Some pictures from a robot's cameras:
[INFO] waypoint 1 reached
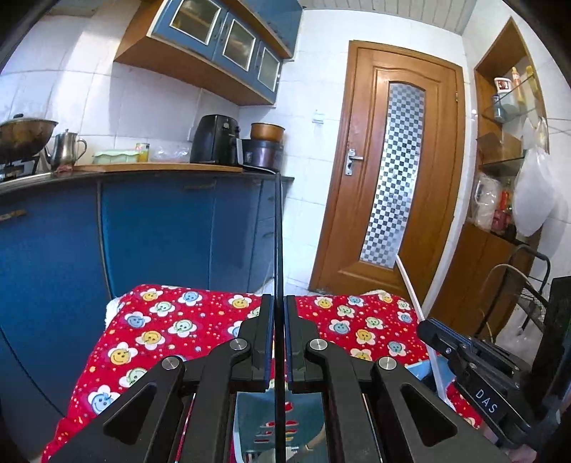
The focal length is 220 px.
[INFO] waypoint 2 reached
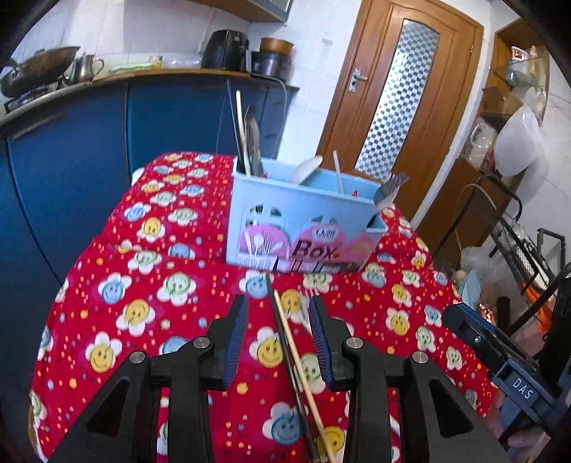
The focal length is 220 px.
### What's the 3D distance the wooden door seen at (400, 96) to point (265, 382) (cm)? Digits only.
160.2

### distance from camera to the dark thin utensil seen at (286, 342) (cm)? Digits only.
19.0

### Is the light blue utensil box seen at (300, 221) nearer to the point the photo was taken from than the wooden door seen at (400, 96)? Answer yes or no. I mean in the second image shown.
Yes

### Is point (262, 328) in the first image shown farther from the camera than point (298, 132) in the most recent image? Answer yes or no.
No

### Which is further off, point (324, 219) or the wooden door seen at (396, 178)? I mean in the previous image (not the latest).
point (324, 219)

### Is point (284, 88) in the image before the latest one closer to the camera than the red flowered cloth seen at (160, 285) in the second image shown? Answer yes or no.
No

